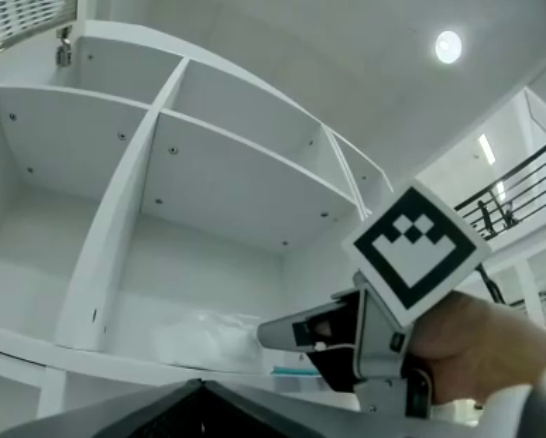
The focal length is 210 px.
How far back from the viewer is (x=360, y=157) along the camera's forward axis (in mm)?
734

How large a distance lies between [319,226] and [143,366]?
453 millimetres

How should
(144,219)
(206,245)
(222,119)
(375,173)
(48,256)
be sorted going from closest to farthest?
(48,256) → (144,219) → (206,245) → (222,119) → (375,173)

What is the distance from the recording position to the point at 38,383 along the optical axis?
0.169ft

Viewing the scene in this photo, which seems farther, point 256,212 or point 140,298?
point 256,212

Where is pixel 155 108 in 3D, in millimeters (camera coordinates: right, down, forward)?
(-152, -168, 270)

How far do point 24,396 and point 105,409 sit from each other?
13.69 inches

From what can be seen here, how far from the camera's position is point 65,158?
273mm

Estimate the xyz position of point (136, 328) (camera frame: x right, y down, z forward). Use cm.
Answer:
(-22.9, 18.5, 28.0)

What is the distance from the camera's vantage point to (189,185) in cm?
38.0

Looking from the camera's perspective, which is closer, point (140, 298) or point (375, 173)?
point (140, 298)

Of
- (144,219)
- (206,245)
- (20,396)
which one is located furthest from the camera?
(206,245)

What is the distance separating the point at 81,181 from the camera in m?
0.318

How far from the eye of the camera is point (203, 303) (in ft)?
1.274

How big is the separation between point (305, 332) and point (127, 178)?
0.214 m

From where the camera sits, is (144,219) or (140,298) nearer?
(140,298)

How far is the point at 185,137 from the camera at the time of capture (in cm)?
30.6

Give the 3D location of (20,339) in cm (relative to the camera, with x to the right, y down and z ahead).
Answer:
(-15.5, 6.9, 5.7)

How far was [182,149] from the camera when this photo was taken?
31.9 centimetres

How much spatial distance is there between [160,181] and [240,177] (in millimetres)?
147

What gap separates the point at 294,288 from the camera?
51.3 centimetres

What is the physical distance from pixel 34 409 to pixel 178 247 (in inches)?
16.14

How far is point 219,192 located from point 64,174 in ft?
1.039
